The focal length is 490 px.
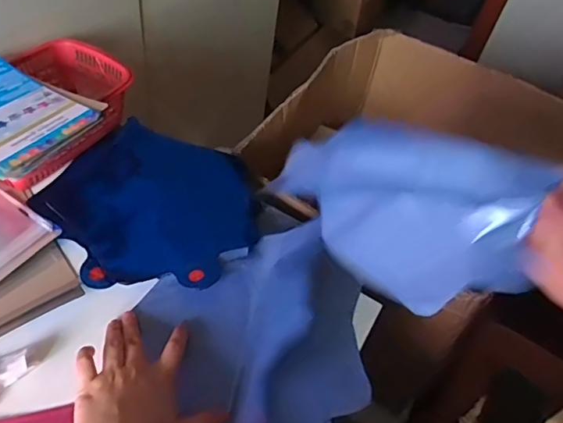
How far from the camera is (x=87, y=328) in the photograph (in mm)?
461

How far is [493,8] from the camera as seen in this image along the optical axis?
190.2 cm

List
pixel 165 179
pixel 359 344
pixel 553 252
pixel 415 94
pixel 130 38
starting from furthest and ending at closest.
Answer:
pixel 415 94 → pixel 130 38 → pixel 165 179 → pixel 359 344 → pixel 553 252

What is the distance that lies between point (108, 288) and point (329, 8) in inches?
61.34

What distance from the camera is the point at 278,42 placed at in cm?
164.2

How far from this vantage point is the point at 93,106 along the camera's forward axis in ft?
1.69

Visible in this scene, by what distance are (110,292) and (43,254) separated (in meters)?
0.09

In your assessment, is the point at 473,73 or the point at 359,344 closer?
the point at 359,344

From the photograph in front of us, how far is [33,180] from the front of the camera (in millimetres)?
557

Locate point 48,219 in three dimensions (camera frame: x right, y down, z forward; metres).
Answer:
(-0.258, 0.009, 0.524)

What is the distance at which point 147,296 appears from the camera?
1.604ft

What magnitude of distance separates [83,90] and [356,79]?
1.730ft

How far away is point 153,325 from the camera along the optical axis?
47.1 cm

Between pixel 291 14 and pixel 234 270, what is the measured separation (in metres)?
1.26

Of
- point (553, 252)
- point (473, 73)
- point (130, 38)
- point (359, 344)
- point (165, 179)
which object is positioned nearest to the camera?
point (553, 252)

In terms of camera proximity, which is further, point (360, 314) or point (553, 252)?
point (360, 314)

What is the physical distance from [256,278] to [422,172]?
0.764 feet

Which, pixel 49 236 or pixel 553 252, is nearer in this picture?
pixel 553 252

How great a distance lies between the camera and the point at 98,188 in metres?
0.59

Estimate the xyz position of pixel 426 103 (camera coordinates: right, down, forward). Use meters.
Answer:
(0.302, -0.227, 1.025)

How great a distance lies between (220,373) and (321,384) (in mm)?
97

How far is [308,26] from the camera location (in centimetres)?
160.9

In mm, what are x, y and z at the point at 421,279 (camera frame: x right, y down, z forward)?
(113, 54, 406)
